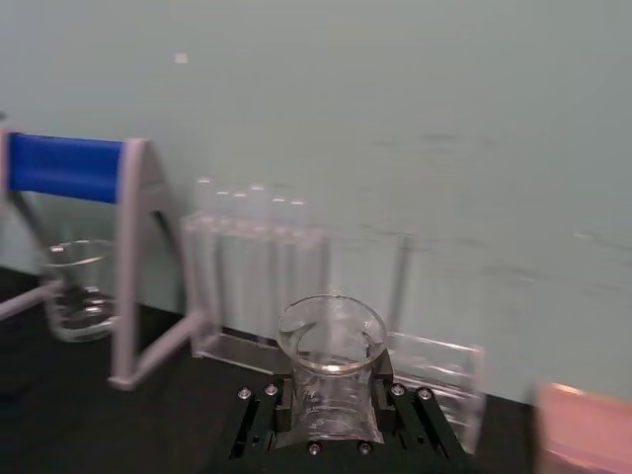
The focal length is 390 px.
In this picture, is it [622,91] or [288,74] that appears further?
[288,74]

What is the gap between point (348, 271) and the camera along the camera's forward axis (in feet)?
1.512

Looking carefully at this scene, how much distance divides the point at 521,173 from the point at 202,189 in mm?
323

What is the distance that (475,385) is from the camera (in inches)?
15.19

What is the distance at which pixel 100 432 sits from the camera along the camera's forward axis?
1.246ft

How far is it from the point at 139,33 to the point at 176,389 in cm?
42.1

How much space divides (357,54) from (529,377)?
385 millimetres

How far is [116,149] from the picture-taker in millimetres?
417

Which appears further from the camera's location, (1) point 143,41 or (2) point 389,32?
(1) point 143,41

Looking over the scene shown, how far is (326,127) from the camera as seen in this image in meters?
0.414

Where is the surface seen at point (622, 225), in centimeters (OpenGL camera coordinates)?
(27.6, 1.0, -34.4)

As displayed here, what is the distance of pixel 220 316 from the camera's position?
0.515 meters

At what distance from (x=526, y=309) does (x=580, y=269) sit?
6.4cm

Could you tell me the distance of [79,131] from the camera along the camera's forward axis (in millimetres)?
550

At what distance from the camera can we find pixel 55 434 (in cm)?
37.7

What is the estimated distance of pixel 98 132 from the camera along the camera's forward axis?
0.537 m

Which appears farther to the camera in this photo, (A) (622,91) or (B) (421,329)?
(B) (421,329)

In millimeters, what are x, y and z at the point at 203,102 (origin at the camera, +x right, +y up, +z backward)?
(-130, 160, -460)

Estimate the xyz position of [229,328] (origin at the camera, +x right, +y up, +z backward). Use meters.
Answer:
(-0.119, -0.130, -0.553)

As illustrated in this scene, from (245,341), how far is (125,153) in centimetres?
27.5

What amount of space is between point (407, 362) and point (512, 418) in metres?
0.119
